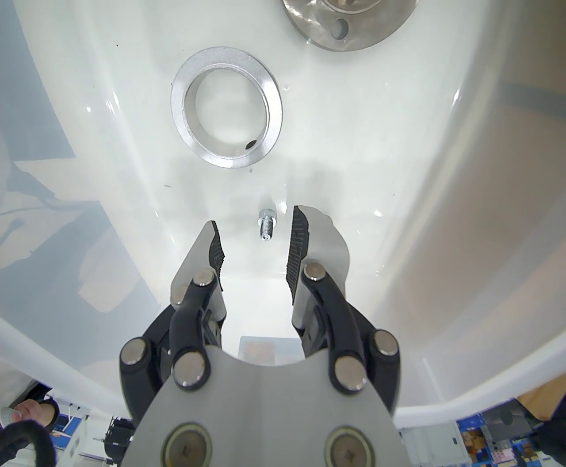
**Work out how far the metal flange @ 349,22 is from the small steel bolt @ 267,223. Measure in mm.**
~102mm.

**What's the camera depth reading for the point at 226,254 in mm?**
~172mm.

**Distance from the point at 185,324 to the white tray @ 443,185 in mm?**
~150mm.

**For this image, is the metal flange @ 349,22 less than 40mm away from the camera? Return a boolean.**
False

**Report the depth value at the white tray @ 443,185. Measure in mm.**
~119mm.

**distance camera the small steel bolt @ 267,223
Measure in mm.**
~136mm.

